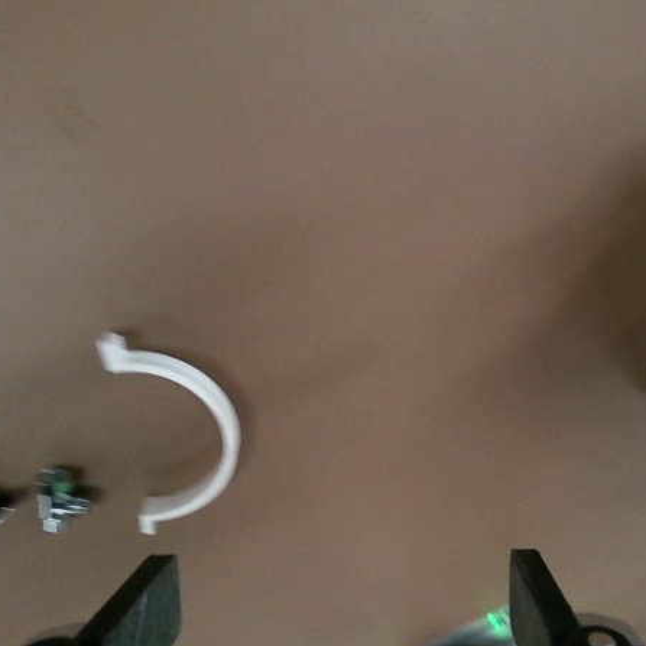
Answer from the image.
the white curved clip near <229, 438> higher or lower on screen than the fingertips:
higher
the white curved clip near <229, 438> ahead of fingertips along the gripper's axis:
333 mm
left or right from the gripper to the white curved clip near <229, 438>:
left
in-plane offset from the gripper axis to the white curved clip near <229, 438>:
left: 128 mm, down: 44 mm
